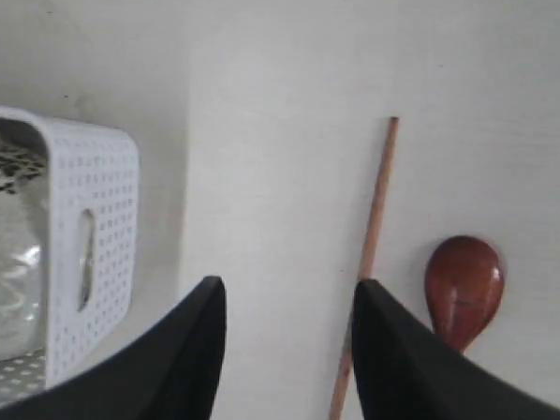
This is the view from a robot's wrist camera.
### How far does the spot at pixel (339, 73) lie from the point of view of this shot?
About 24.9 cm.

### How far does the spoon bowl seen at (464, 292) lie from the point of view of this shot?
About 24.8 cm.

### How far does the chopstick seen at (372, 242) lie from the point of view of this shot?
About 26.3 cm.

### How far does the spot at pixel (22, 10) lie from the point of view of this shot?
About 27.7 cm.

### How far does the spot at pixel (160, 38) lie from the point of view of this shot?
About 26.4 cm.

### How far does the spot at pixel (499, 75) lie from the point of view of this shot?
About 23.3 cm.

